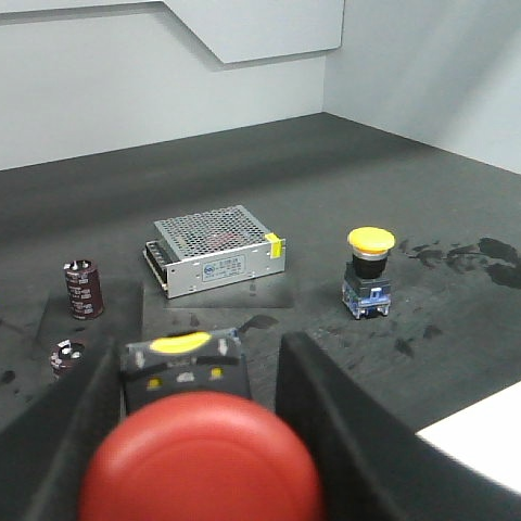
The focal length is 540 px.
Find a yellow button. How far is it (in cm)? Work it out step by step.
Position in the image: (370, 239)
Edges: (347, 240), (394, 240)
Span in pixels = 394 - 347 = 47 px
Real span ~ 3.9 cm
Depth = focal length * real span / span in pixels = 540 * 3.9 / 47 = 44.8 cm
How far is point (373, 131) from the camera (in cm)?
99.9
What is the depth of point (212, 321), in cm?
49.6
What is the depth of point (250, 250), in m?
0.542
